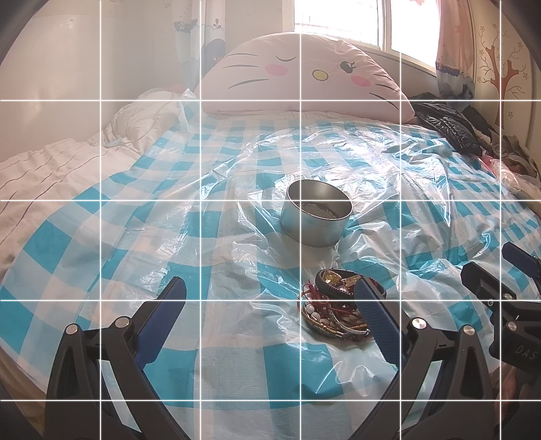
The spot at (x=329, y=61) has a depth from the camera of 72.0 centimetres.
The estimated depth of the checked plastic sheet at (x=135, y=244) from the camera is 22.8 centimetres.
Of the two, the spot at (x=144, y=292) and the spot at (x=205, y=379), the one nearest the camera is the spot at (x=205, y=379).
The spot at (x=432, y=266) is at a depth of 22.5 centimetres.
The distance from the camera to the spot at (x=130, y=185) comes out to 31.5 centimetres.
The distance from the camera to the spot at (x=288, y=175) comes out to 40.3 centimetres.
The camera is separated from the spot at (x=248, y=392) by 11.8 centimetres.
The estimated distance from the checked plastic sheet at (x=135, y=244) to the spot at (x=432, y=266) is 40.6 centimetres.
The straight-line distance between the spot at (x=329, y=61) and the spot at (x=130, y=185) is 94.2 centimetres.
